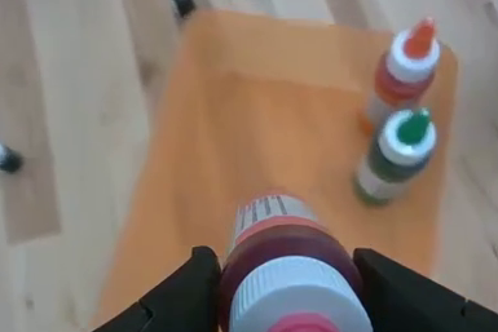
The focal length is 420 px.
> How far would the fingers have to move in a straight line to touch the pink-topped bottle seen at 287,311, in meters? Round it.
around 0.03 meters
